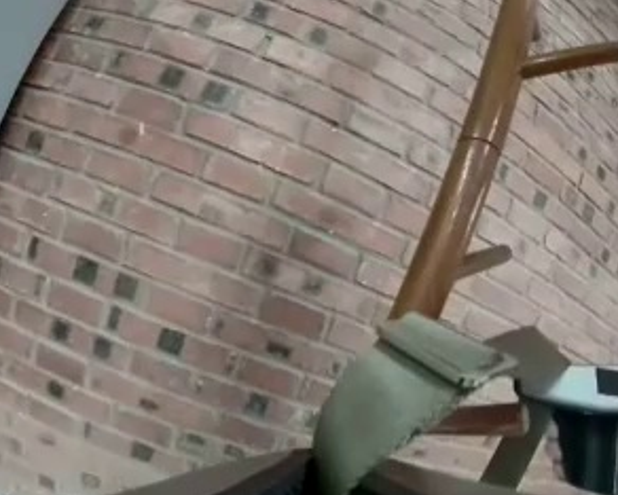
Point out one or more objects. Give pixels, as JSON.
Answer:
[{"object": "olive strap", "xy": [384, 396]}]

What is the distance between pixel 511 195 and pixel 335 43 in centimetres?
44.0

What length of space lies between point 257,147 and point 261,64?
0.148 metres

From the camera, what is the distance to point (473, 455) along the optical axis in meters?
0.574

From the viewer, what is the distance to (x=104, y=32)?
1.569 feet

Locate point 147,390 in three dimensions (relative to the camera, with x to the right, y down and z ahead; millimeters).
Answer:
(-284, 239, 483)

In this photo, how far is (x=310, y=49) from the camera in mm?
528

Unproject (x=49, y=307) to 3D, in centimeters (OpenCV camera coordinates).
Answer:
(-44.9, 8.9, 46.0)

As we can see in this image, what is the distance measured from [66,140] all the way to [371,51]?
54.7cm

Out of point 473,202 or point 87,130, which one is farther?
point 87,130

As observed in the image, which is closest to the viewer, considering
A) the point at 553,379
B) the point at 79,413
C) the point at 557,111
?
the point at 553,379

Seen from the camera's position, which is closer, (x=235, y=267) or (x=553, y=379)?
(x=553, y=379)

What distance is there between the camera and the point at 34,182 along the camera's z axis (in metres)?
0.460

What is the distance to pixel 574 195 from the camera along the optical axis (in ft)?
1.998

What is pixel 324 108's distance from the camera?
1.741 ft

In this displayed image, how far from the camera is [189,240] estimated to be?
0.498m

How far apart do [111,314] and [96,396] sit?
159 mm

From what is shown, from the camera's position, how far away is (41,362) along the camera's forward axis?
1.490 feet
